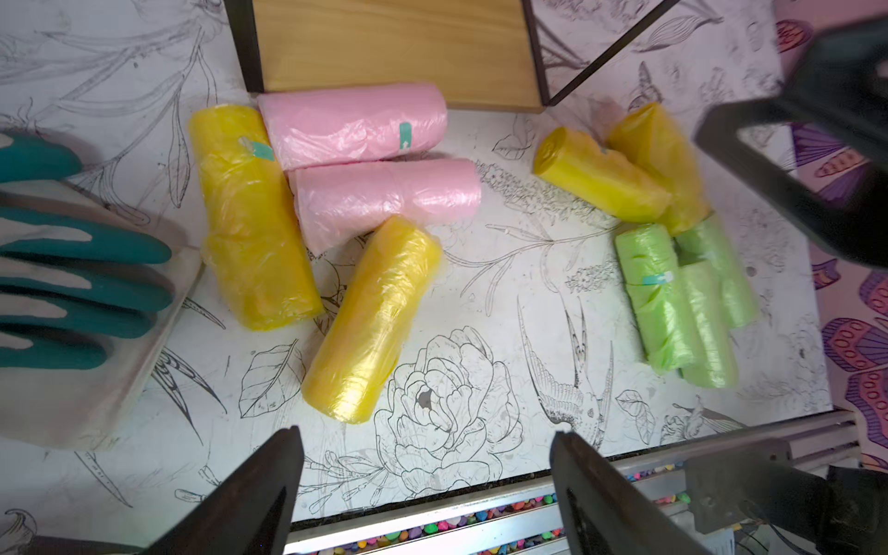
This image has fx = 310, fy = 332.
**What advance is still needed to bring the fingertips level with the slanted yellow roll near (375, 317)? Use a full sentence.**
The forward distance from the fingertips along the approach axis to the slanted yellow roll near (375, 317) is 11.7 cm.

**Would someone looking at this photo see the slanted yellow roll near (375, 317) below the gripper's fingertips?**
No.

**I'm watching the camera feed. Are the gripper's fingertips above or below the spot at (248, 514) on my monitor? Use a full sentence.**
The gripper's fingertips appear above the spot at (248, 514) in the 2D image.

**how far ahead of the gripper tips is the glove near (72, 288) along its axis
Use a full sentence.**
The forward distance from the fingertips along the approach axis to the glove near (72, 288) is 8.8 cm.

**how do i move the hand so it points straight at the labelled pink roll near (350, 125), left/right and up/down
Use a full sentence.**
The sideways and vertical offset from the gripper's axis to the labelled pink roll near (350, 125) is 5.8 cm to the left and 7.5 cm up.

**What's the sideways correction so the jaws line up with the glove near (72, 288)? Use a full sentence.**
The TCP must translate sideways to align with the glove near (72, 288), by 19.9 cm to the left.

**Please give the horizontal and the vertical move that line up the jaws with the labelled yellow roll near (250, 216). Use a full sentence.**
Lining the jaws up with the labelled yellow roll near (250, 216) requires a translation of 11.2 cm to the left and 2.9 cm up.

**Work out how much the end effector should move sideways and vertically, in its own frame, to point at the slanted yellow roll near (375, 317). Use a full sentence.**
The alignment correction needed for the slanted yellow roll near (375, 317) in the gripper's frame is 3.8 cm to the left and 3.5 cm down.

